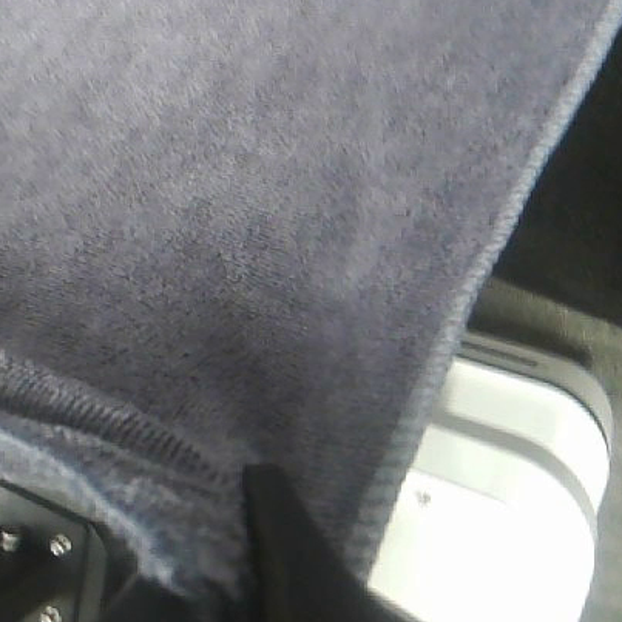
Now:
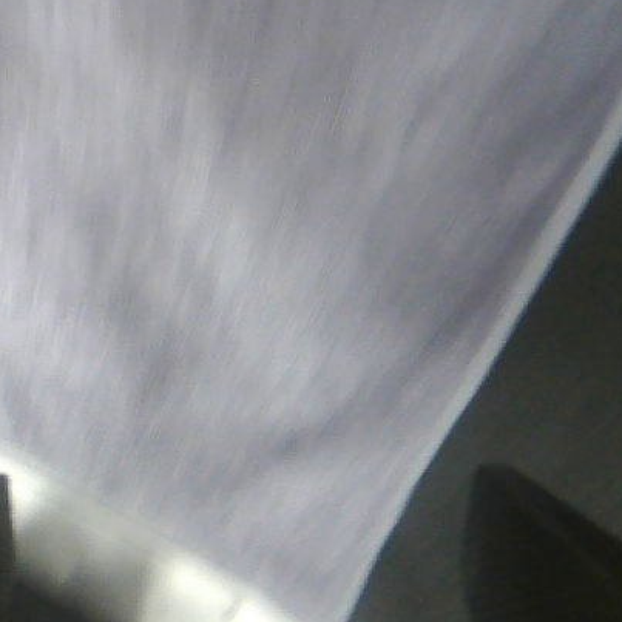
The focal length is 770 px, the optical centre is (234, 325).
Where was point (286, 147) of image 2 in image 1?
out of view
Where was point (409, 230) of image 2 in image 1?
out of view
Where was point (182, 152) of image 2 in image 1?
out of view
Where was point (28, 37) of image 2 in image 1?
out of view
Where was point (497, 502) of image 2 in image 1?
on the gripper
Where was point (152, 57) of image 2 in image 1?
out of view
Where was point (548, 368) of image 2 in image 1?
out of view
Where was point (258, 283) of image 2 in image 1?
out of view
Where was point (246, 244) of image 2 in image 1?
out of view
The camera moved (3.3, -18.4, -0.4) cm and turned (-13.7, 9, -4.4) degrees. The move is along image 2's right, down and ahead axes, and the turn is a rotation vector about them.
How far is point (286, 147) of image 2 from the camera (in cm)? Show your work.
Match in image 1: out of view, so can't triangulate
Depth ≈ 22.6 cm
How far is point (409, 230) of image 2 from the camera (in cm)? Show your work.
Match in image 1: out of view, so can't triangulate
Depth ≈ 22.3 cm
